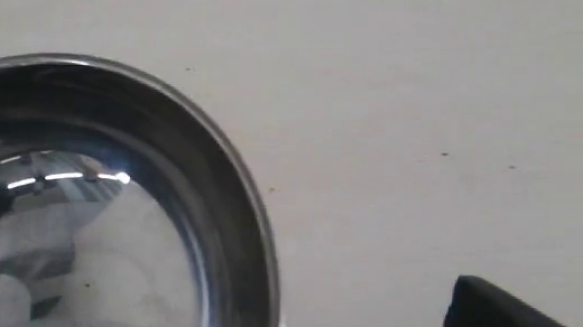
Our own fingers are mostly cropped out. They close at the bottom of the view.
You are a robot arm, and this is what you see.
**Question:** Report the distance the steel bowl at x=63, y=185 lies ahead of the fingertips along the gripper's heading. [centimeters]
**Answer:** ~8.9 cm

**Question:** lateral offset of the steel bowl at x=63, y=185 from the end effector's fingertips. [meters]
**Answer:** Left by 0.057 m

